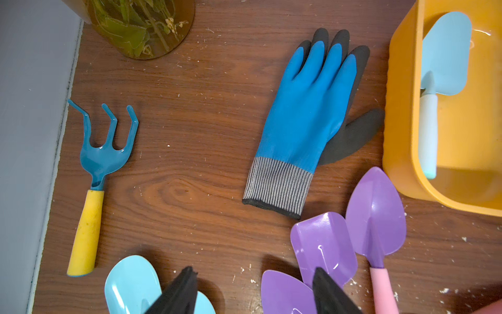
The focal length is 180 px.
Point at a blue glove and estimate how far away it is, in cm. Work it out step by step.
Pixel: (306, 119)
Edges: (271, 209), (339, 31)
Size in the image = √((339 − 271)² + (209 − 31)²) = 191 px
Real size ≈ 24.1 cm
Depth = focal length × real size ÷ size in the image = 180 × 24.1 ÷ 191 = 22.7 cm
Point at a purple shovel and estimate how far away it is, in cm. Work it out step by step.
Pixel: (321, 243)
Edges: (297, 261), (351, 244)
Size in the image = √((351 − 297)² + (261 − 244)²) = 57 px
Real size ≈ 6.6 cm
Depth = focal length × real size ÷ size in the image = 180 × 6.6 ÷ 57 = 20.8 cm
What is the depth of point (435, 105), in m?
0.220
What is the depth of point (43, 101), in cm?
26.5
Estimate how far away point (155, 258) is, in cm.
24.0
